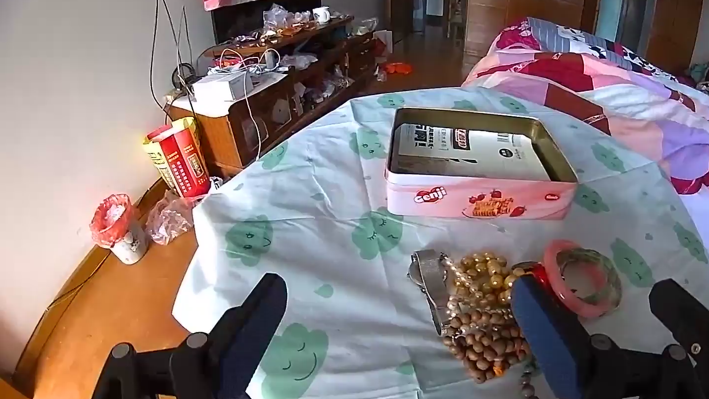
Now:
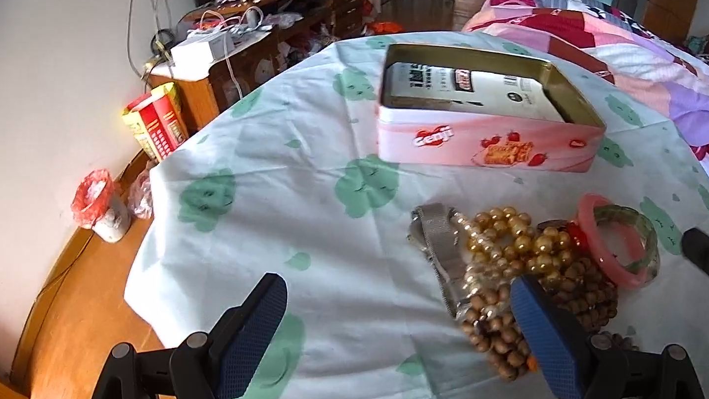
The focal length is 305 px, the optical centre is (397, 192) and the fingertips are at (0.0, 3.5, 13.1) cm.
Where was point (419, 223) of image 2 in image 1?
[417, 264]
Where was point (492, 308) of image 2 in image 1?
[466, 327]
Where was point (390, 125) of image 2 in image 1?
[396, 186]
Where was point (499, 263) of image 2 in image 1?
[476, 295]
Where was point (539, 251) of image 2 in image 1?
[508, 287]
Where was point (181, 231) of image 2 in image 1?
[230, 264]
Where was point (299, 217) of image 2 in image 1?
[323, 257]
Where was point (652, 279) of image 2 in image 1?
[613, 308]
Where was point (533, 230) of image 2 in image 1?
[507, 270]
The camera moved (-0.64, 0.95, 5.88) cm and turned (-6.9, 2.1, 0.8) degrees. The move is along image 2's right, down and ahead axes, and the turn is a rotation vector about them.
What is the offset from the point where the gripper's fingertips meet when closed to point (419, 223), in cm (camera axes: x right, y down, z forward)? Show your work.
Match in image 1: (417, 264)
Lens distortion: too large to triangulate
Estimated depth: about 18.8 cm
Right of the camera = (x - centre x) * depth / focal length = (419 - 397) * 18.8 / 305 = 1.4 cm
Down from the camera = (y - centre y) * depth / focal length = (223 - 192) * 18.8 / 305 = 1.9 cm
Offset = (right, down, depth) - fingertips = (1.4, 1.9, 18.8) - (0.0, 3.5, 13.1) = (1.4, -1.6, 5.7) cm
Would closing now pinch that exact spot? no
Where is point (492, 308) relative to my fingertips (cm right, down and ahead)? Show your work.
Match in image 1: (466, 327)
Lens distortion: small
Corrected for the turn = (466, 327) rotated by (6.9, -2.1, -0.8) degrees = (453, 283)
Parallax in x = 453 - 492 = -39 px
Pixels from centre = 453 - 397 = 56 px
Depth = (focal length * move right - pixels from centre * move ahead) / parallax = (305 * (-0.64) - 56 * 5.88) / (-39) = (-195.2 - 329.28) / (-39) = -524.48 / (-39) = 13.4 cm
Right of the camera: about 4.5 cm
Down from the camera: about 5.5 cm
Offset = (right, down, depth) - fingertips = (4.5, 5.5, 13.4) - (0.0, 3.5, 13.1) = (4.5, 2.0, 0.3) cm
Would closing now pinch that exact spot? no
